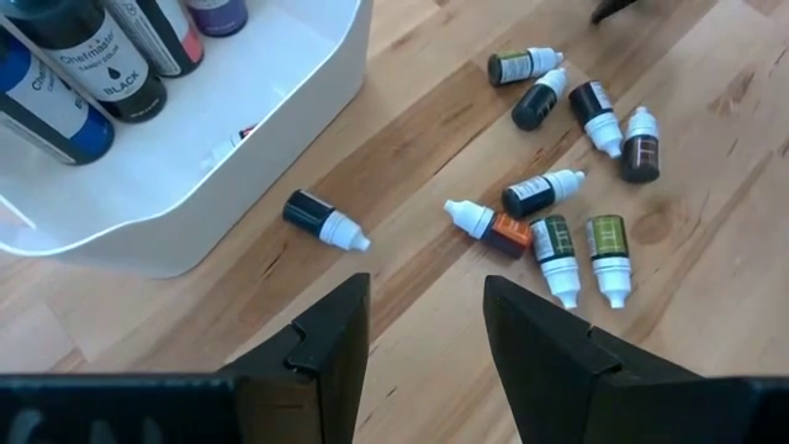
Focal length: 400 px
If the white tray at (152, 233) gets towed away from the middle of the image, which side goes first, right or left?
left
Of the two sideways gaps around the white tray at (152, 233), is the gap to the left border the smaller one?
yes
